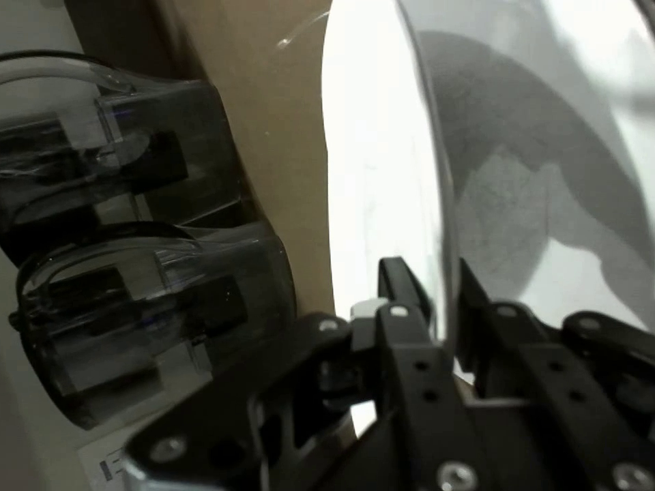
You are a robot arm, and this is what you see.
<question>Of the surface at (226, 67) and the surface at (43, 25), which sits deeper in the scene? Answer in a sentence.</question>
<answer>Looking at the surface at (226, 67) and the surface at (43, 25), the one further back is the surface at (43, 25).</answer>
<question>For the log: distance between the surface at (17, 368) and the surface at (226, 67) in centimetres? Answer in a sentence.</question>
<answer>A string stretched from the surface at (17, 368) to the surface at (226, 67) would measure 43.2 cm.</answer>
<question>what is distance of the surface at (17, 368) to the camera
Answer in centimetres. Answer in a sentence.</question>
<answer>Seen from the camera, the surface at (17, 368) lies at a depth of 60.0 cm.</answer>
